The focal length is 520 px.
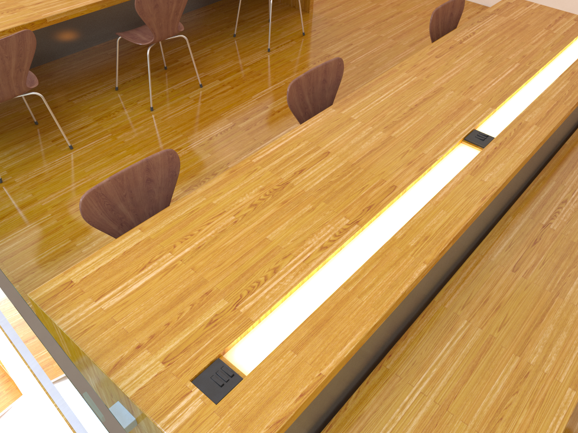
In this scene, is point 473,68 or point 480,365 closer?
point 480,365

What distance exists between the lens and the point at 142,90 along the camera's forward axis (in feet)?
11.2

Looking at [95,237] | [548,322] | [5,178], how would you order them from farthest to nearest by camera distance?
[5,178] > [95,237] > [548,322]

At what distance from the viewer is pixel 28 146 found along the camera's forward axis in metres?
2.91

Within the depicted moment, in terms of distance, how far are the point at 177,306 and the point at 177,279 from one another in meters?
0.10

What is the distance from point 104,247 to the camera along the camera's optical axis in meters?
1.55

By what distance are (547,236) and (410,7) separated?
3.18m

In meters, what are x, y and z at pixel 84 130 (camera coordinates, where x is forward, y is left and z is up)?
(3.05, 1.20, 0.50)

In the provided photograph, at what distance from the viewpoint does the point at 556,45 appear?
2731mm

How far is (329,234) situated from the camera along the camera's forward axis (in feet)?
5.35

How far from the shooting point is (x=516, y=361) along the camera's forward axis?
1.69 metres

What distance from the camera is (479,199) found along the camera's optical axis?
5.87 feet

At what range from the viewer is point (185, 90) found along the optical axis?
343 cm

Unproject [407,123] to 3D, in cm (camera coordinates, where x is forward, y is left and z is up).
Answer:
(213, -48, 38)

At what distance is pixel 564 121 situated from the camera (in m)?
2.38

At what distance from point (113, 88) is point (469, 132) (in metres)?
2.34

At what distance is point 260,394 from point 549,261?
1.35 meters

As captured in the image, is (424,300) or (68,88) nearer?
(424,300)

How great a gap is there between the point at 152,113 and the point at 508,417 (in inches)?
101

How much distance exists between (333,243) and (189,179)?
4.44ft

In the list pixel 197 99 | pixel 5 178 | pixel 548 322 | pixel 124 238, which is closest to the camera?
pixel 124 238

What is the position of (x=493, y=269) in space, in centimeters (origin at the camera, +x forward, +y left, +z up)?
(198, -77, -20)

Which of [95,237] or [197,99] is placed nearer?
[95,237]
